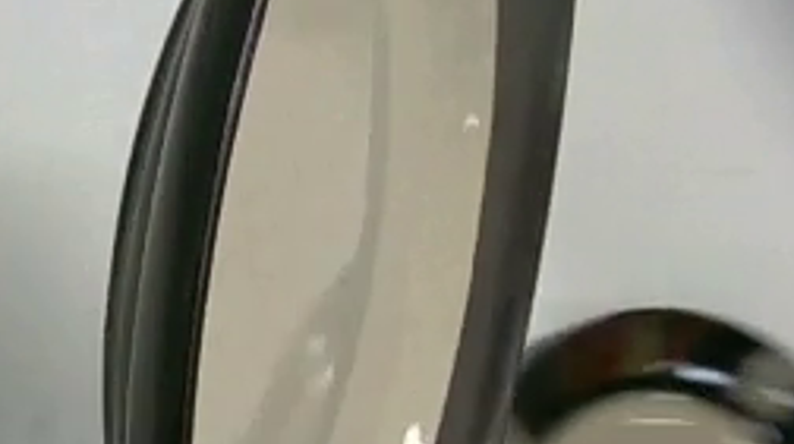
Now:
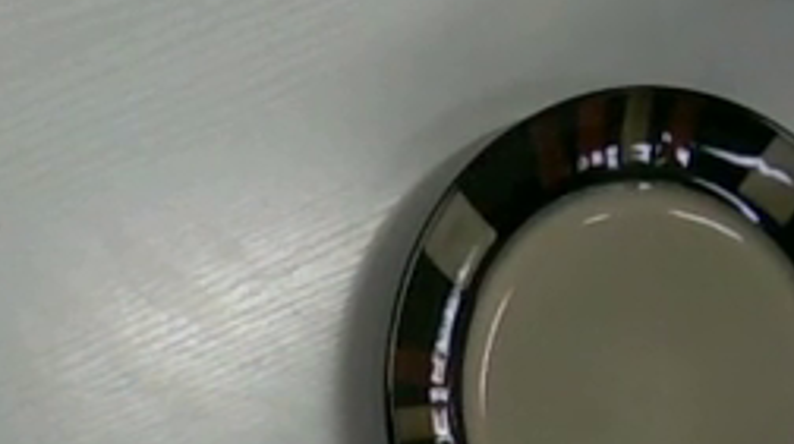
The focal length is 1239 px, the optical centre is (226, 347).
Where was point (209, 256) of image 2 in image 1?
out of view
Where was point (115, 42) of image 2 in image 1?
hidden
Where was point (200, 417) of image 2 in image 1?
out of view
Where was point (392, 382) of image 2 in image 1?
out of view
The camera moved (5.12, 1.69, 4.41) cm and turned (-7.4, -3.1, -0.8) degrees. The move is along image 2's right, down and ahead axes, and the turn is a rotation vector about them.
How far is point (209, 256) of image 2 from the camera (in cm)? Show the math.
Same point in image 1: out of view, so can't triangulate
Depth by eye ~ 42.5 cm
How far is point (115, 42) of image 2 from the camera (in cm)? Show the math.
Same point in image 1: hidden, so can't triangulate
Depth by eye ~ 42.1 cm
